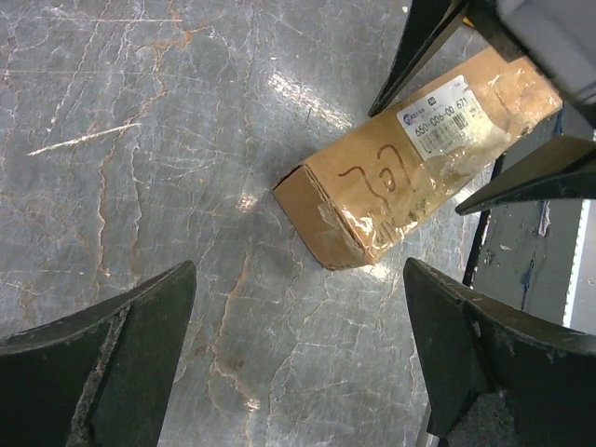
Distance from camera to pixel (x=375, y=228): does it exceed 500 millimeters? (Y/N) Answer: N
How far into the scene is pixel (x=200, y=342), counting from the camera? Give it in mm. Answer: 239 millimeters
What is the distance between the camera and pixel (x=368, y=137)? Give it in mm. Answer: 226 millimeters
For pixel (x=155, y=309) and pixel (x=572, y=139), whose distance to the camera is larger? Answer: pixel (x=572, y=139)
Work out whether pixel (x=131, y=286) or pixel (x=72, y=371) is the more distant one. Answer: pixel (x=131, y=286)
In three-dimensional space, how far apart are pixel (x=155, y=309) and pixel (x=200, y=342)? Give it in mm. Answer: 142 millimeters
